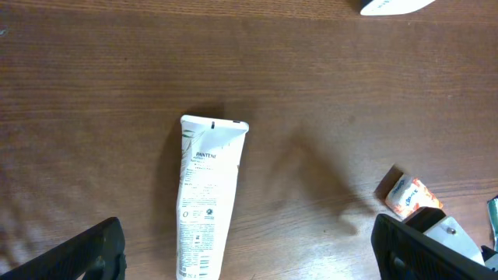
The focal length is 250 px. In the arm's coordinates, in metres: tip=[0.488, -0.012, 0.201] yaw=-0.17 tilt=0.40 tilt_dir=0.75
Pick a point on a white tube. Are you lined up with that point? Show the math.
White tube: pixel (213, 136)
Spot straight below the gripper: (206, 149)
Error right in the image ≈ 0.009 m
Error up in the image ≈ 0.014 m
Image right, in the arm's axes = (cos(yaw), sin(yaw)) = (cos(-0.17), sin(-0.17)) = (0.986, -0.169)
Image up, in the arm's axes = (-sin(yaw), cos(yaw)) = (0.169, 0.986)
Move = error right × image right + error up × image up = 0.009 × (0.986, -0.169) + 0.014 × (0.169, 0.986) = (0.011, 0.012) m
New position = tip + move = (0.488, -0.012) + (0.011, 0.012) = (0.499, 0.000) m
Length of the move = √(0.011² + 0.012²) = 0.016 m
Lined up (within 0.02 m)? 0.016 < 0.02, so yes
